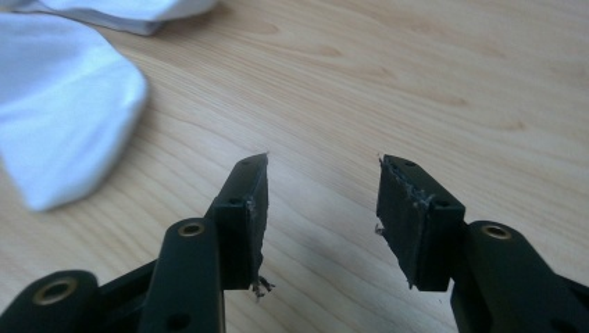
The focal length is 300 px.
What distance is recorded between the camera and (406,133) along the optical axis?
0.556ft

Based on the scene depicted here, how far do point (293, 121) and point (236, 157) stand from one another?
39mm

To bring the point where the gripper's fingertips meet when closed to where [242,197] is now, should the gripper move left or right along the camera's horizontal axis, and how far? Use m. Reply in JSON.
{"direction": "left", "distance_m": 0.022}

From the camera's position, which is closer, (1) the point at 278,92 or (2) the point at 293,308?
(2) the point at 293,308

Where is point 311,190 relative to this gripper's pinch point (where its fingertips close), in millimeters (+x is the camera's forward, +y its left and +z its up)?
(38, 0, -6)

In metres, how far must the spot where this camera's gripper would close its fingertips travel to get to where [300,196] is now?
0.038

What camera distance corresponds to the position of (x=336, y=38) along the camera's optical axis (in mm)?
213

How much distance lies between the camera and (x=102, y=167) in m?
0.150

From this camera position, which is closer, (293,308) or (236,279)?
(236,279)

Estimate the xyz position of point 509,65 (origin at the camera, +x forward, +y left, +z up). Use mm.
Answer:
(201, -144, 67)

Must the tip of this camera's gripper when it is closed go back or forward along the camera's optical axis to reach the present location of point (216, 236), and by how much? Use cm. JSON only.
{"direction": "back", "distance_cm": 4.4}

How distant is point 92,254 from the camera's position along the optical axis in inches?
5.18

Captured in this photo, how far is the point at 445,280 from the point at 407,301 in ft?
0.183

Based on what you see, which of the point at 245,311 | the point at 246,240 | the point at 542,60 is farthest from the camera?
the point at 542,60

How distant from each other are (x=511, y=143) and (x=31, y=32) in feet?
1.051

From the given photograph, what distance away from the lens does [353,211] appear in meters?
0.145

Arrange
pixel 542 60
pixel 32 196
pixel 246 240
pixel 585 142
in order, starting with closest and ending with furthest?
1. pixel 246 240
2. pixel 32 196
3. pixel 585 142
4. pixel 542 60

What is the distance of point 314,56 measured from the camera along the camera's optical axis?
20.3 centimetres

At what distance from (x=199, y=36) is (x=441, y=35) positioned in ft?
0.569

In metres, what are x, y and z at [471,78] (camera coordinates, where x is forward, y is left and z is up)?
(0.194, -0.115, 0.057)

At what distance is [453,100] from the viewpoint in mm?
183

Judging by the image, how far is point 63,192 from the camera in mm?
142

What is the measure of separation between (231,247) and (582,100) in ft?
0.754

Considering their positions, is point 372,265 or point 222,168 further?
point 222,168

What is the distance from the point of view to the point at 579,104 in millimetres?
183

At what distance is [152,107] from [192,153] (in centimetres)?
4.4

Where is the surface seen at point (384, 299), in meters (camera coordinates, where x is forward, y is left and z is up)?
(0.125, -0.037, -0.055)
